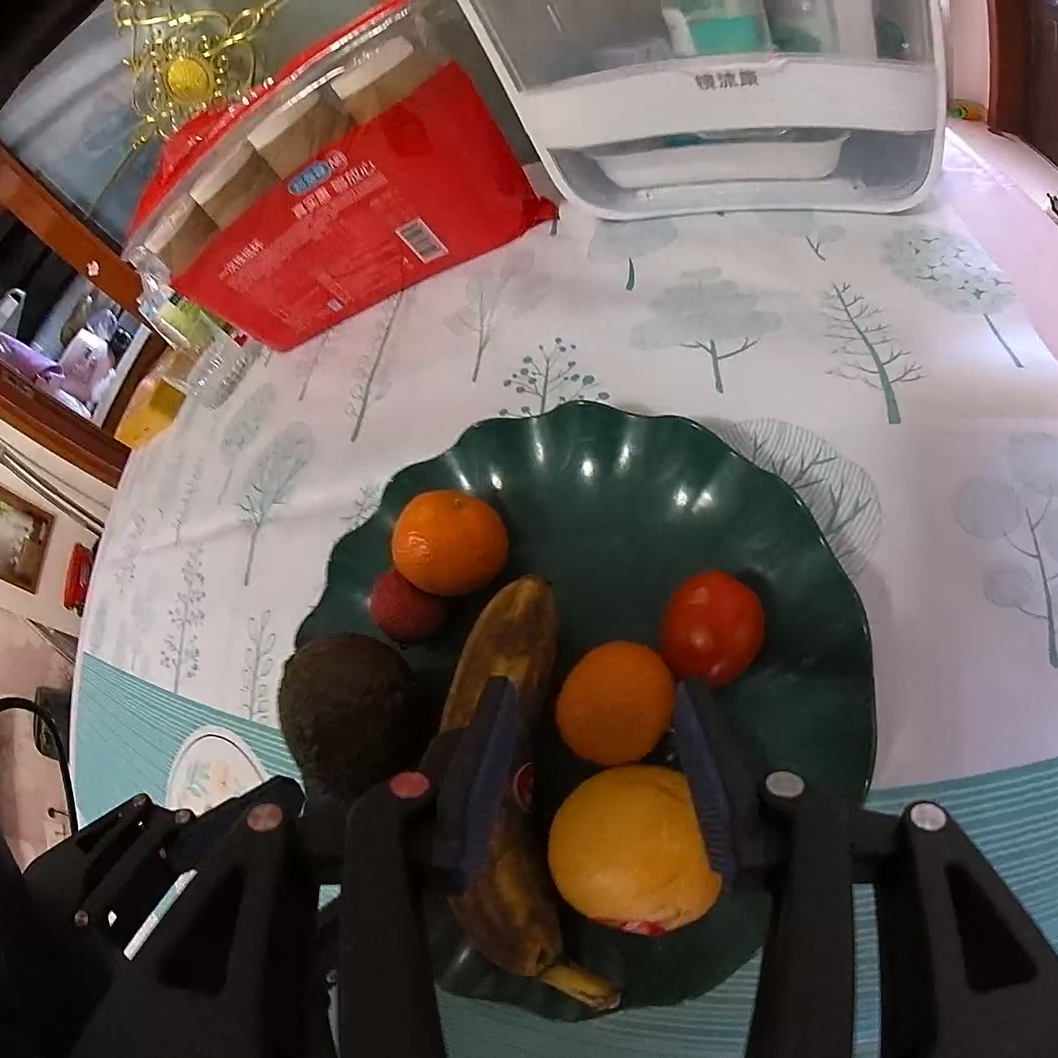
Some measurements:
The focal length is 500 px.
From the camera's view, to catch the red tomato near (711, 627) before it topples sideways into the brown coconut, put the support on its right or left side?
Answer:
left
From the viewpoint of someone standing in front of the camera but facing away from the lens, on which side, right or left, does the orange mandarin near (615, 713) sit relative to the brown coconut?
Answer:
right
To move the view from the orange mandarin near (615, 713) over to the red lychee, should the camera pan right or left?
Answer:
left
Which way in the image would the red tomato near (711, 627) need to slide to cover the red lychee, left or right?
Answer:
left
